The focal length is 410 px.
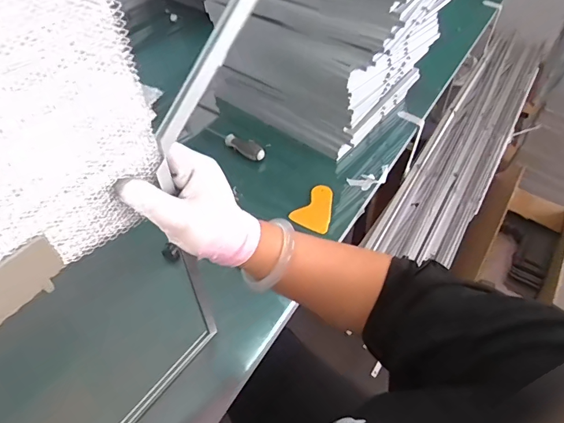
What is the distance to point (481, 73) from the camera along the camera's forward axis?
1.34m

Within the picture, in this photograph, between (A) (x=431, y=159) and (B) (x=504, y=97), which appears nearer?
(A) (x=431, y=159)

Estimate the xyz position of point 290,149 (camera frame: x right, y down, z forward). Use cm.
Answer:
(1.9, -13.2, 87.9)

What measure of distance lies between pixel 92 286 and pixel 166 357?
17.0cm

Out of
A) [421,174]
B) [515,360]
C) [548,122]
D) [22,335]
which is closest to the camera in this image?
[515,360]

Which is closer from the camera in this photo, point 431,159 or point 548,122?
point 431,159

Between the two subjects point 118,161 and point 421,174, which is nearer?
point 118,161

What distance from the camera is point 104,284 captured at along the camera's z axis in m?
0.70

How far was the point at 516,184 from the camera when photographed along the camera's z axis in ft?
3.74

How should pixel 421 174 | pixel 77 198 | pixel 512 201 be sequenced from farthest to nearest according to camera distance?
1. pixel 512 201
2. pixel 421 174
3. pixel 77 198

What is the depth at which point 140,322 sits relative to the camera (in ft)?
2.34

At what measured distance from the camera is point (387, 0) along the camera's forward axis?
55.3cm

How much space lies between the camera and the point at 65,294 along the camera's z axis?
0.67m

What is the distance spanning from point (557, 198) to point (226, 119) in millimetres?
1402

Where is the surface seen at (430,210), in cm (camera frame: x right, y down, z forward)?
(35.8, -0.4, 96.3)

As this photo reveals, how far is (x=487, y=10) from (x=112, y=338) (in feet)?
4.65

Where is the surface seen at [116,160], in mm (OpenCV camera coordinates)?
(-119, -37, 307)

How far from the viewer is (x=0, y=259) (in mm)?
278

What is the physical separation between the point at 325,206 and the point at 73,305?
0.44m

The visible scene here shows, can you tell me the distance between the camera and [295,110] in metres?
0.80

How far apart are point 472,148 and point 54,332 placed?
1041 millimetres

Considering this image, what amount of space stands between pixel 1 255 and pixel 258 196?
2.404ft

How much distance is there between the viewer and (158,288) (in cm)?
72.1
